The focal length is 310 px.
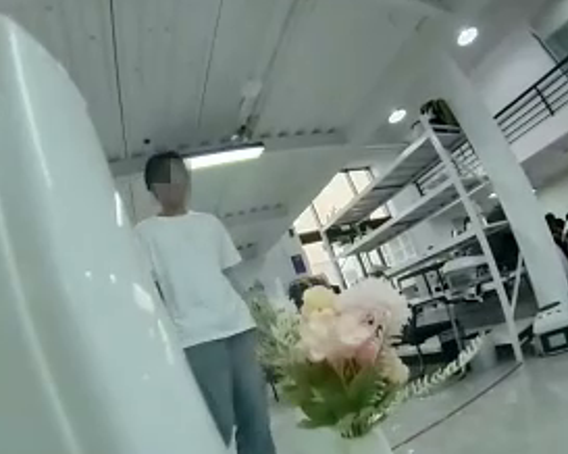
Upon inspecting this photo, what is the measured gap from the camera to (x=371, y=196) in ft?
11.958

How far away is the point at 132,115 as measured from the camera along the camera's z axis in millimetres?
2572

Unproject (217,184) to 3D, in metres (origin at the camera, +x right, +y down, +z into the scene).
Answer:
(-0.859, -0.582, 4.181)

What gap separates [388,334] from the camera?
0.270m

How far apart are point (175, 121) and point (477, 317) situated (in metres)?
3.162

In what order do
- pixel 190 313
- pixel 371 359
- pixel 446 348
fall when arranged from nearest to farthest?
pixel 371 359, pixel 190 313, pixel 446 348

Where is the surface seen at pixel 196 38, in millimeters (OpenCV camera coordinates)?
(-570, -1420, 2224)

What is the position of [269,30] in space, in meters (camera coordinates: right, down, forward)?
(-0.053, -1.513, 2.380)

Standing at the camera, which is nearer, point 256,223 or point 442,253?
point 442,253

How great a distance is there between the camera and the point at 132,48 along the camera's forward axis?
2041 millimetres

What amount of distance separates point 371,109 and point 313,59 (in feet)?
3.695

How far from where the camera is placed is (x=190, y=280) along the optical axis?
122.3cm

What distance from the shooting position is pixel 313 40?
269.6 centimetres

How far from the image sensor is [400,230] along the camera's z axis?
352.5cm

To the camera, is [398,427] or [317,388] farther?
[398,427]

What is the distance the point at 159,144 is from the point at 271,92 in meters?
1.200

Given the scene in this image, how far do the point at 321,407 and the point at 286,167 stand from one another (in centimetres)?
432.5

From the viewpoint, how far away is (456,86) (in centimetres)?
286.3

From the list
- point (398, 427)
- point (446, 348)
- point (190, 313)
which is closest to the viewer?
point (190, 313)

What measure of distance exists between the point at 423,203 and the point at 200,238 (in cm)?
217.3

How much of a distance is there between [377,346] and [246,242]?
16.379 ft

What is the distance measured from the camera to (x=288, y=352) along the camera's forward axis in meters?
0.287

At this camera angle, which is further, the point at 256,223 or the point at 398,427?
the point at 256,223
